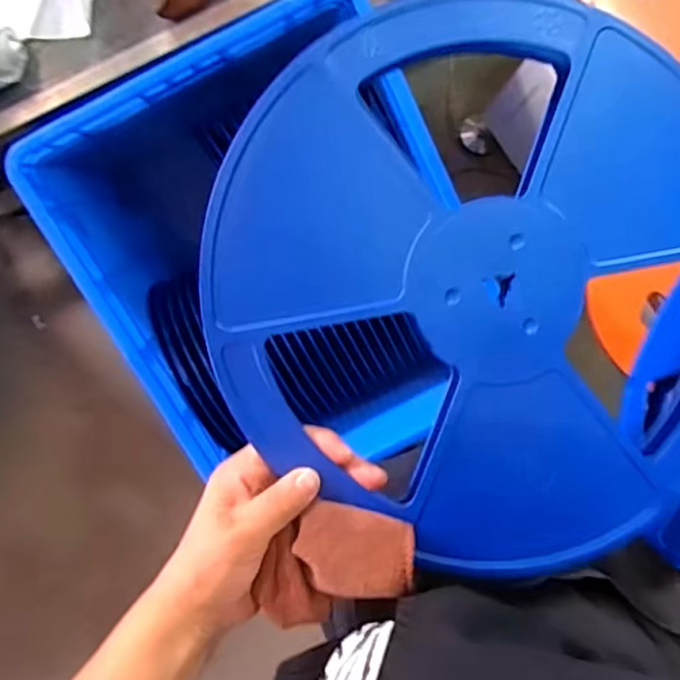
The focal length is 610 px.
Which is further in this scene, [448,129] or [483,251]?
[448,129]

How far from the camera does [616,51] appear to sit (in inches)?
13.44

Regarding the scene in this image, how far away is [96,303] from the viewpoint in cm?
78.3

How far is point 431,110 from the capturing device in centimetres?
118.5

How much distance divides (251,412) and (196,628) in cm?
12.5

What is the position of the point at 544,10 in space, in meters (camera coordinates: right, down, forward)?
(0.114, -0.185, 0.340)

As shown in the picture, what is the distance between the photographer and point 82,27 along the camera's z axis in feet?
2.580

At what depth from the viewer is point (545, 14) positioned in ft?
1.116

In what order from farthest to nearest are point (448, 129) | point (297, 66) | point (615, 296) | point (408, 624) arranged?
point (448, 129)
point (615, 296)
point (297, 66)
point (408, 624)

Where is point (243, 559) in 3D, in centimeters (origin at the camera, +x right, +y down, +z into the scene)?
(-5.3, 12.0, 33.9)

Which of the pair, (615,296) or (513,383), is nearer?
(513,383)

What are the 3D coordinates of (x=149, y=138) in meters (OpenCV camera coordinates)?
(-0.285, -0.302, 0.906)

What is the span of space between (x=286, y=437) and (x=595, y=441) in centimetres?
17.5

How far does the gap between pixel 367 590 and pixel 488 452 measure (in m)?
0.100

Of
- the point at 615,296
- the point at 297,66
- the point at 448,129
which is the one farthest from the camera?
the point at 448,129

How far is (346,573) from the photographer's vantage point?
1.087ft

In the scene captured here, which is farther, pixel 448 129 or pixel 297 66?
pixel 448 129

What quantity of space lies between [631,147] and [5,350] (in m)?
1.282

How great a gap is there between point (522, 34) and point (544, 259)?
129mm

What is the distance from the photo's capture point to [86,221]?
2.779 ft

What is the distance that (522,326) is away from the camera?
13.58 inches

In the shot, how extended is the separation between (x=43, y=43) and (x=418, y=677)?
0.844m

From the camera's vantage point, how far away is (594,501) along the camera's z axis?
355mm
